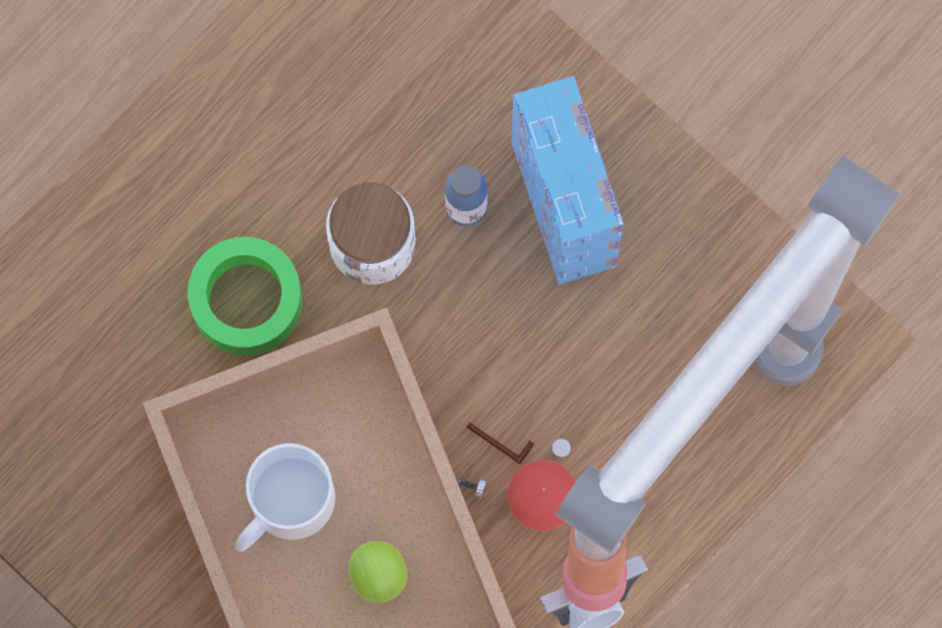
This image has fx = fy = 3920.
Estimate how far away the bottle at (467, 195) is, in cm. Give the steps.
Actual size ~ 4.0 cm
Endpoints: (445, 195), (486, 195)
Apparent size = 486 - 445 = 41 px
Distance from the camera = focal length * actual size / apparent size = 3920 * 4.0 / 41 = 382.4 cm
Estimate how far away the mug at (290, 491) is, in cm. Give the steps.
Actual size ~ 9.3 cm
Endpoints: (282, 537), (299, 445)
Apparent size = sqrt((299 - 282)**2 + (537 - 445)**2) = 94 px
Distance from the camera = focal length * actual size / apparent size = 3920 * 9.3 / 94 = 387.8 cm
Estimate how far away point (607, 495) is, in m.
3.40
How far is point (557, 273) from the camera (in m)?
3.95
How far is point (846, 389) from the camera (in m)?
3.96
